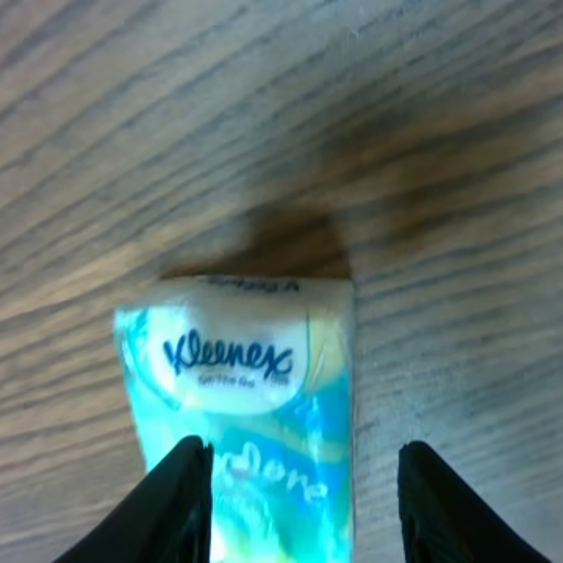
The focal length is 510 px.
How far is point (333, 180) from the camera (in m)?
0.122
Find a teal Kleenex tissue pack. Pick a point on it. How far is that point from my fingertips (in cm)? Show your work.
Where the fingertips would meet: pixel (318, 465), depth ~ 9.5 cm
Teal Kleenex tissue pack: pixel (235, 343), depth ~ 10.3 cm
Ahead = object depth - fingertip depth = 10.3 - 9.5 = 0.8 cm
Right of the fingertips ~ -1.7 cm
Down from the fingertips ~ -2.2 cm
Total distance = sqrt(ahead**2 + right**2 + down**2) = sqrt(0.8**2 + (-1.7)**2 + (-2.2)**2) = 2.9 cm
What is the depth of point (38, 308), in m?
0.141
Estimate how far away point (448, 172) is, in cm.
11.9
